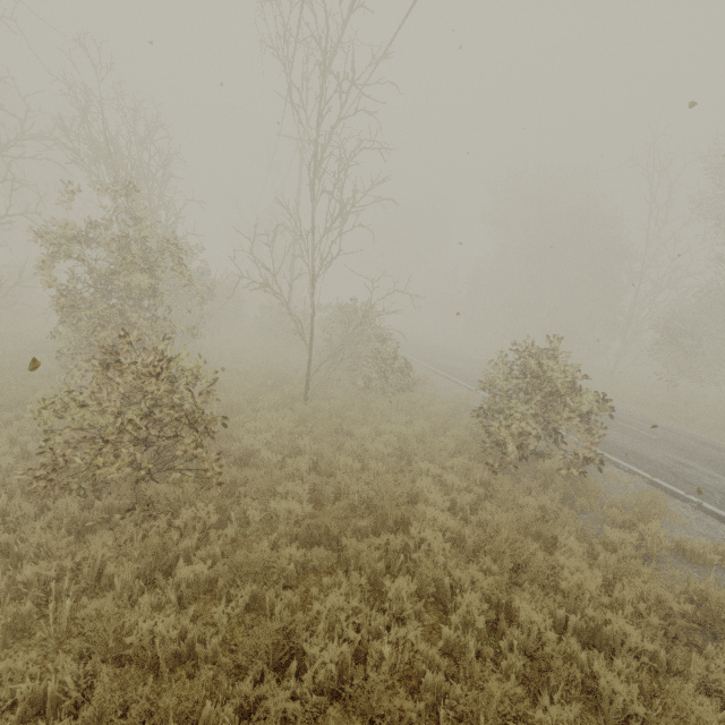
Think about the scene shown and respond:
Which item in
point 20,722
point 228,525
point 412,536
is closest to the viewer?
point 20,722

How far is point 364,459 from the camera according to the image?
27.6 ft

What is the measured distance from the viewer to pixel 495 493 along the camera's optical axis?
7480 millimetres

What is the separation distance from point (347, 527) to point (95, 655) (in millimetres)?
3501

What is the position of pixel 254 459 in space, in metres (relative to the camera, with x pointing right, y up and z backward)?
(-2.32, -2.08, -7.78)

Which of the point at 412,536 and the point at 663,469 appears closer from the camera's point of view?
the point at 412,536

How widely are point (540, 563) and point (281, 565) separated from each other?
12.3ft

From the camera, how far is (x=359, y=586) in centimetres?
502

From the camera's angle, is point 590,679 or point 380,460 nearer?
point 590,679

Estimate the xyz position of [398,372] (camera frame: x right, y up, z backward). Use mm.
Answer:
(1444, -390, -14672)

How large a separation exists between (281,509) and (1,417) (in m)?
6.12

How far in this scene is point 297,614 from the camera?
168 inches

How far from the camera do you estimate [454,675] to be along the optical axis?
3.99m

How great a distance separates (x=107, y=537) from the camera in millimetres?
4562

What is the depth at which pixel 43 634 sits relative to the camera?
3.59 m

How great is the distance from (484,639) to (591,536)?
376cm

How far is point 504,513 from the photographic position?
6629 mm

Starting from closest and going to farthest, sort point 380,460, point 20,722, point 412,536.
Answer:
point 20,722
point 412,536
point 380,460

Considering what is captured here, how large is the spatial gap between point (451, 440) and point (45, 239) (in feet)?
32.7

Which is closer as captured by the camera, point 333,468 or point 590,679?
point 590,679

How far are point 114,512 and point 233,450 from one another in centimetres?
235

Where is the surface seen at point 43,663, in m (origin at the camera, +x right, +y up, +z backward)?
(-3.00, -2.83, -3.41)

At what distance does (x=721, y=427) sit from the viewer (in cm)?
1678
